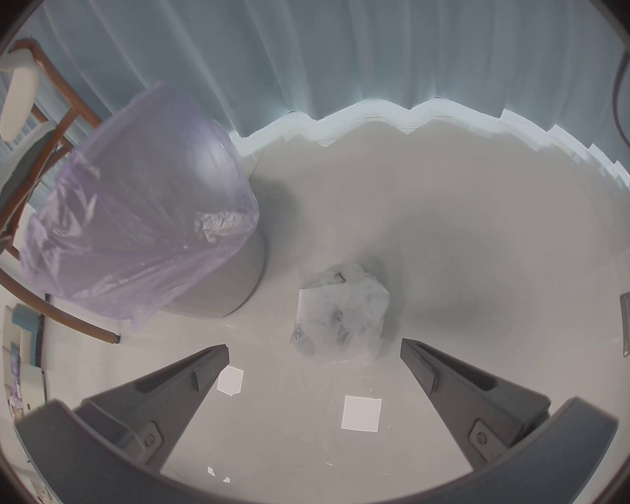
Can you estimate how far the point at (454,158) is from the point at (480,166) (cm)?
5.3 cm
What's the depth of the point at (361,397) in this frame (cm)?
16.3 cm
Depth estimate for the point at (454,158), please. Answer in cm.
27.4 cm
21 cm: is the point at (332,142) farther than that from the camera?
yes
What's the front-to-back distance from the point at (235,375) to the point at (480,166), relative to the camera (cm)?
4.4 cm
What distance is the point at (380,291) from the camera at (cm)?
18.4 cm
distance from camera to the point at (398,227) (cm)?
24.4 cm
